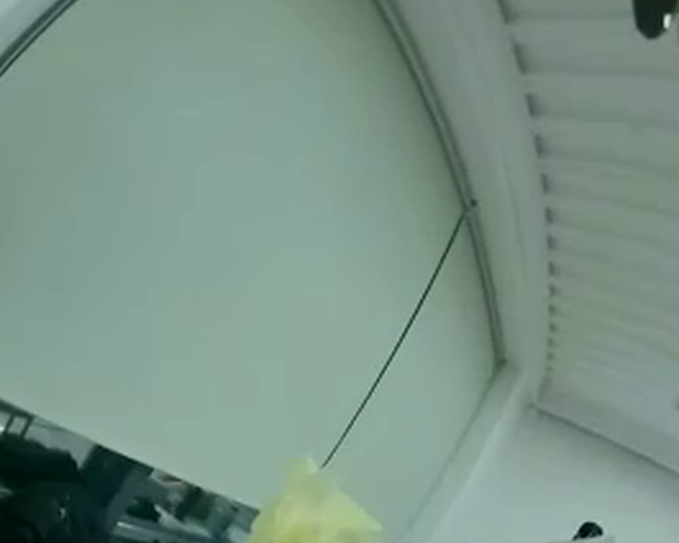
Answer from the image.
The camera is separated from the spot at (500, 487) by 3.36 m.
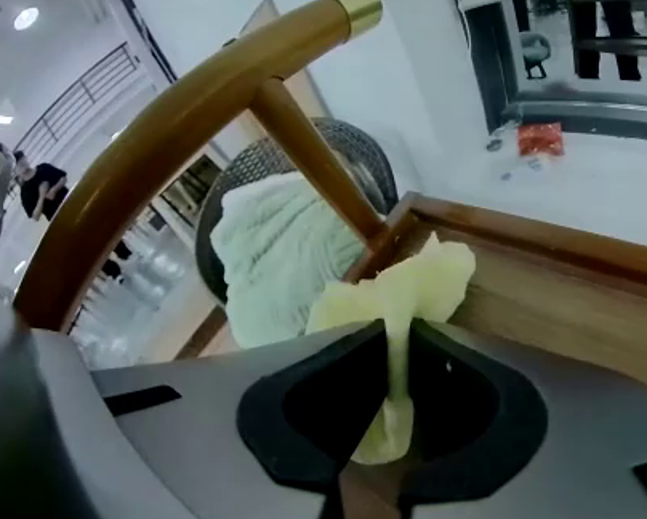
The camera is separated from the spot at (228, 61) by 0.08 m.
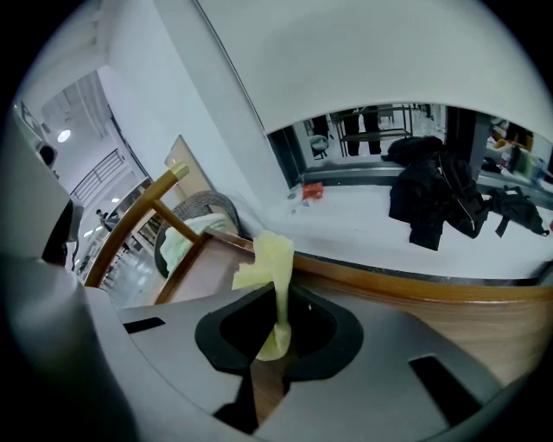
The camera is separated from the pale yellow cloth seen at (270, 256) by 0.12 m.
